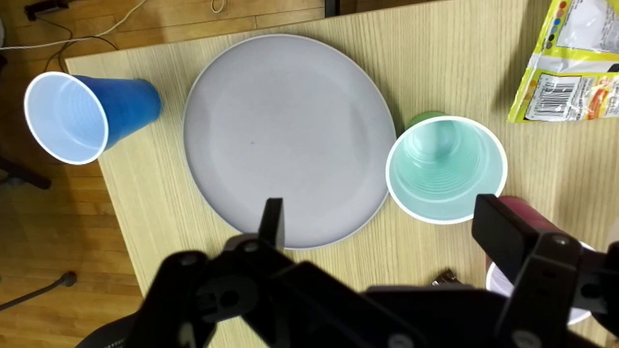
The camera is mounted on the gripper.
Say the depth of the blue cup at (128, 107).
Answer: 38 cm.
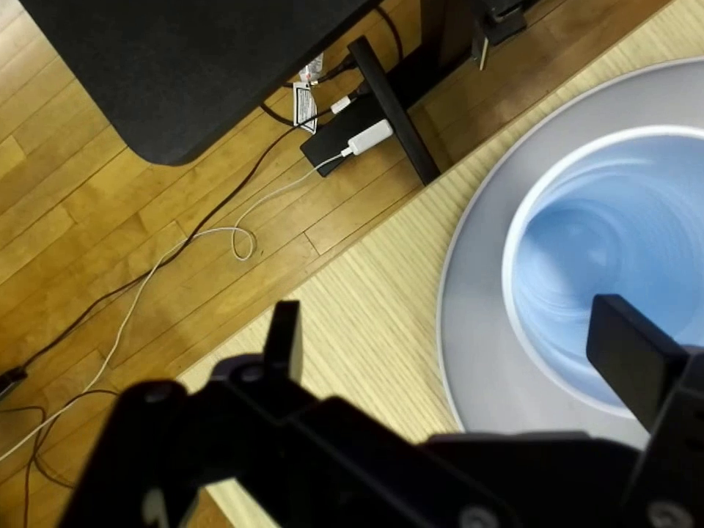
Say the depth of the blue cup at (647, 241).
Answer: 26 cm.
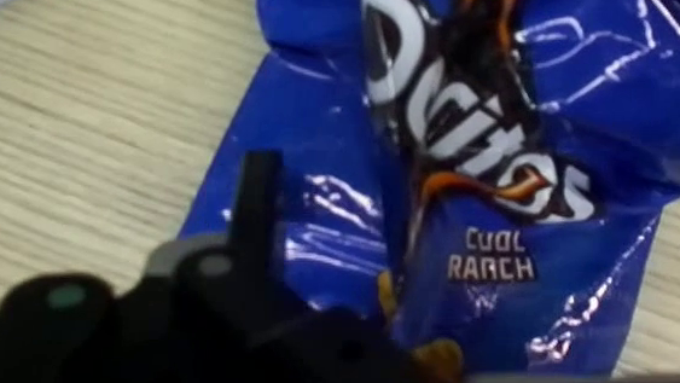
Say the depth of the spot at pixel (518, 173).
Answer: 16 cm.
